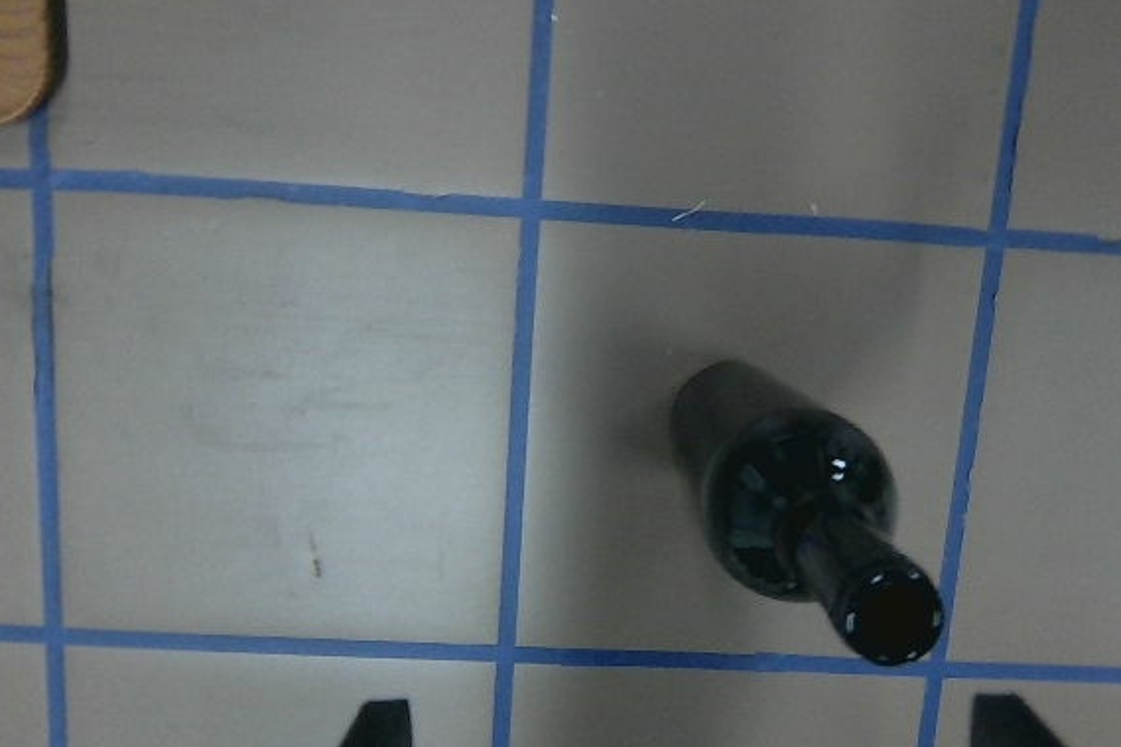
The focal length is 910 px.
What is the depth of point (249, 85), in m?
0.443
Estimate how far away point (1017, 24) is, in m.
0.454
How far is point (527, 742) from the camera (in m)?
0.507
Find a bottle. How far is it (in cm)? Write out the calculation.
Pixel: (791, 483)
Endpoints: (761, 592), (859, 430)
Span in pixels = √((859 − 761)² + (592 − 430)²) = 189 px
Actual span ≈ 6.8 cm
Depth = focal length × actual span ÷ span in pixels = 910 × 6.8 ÷ 189 = 32.7 cm
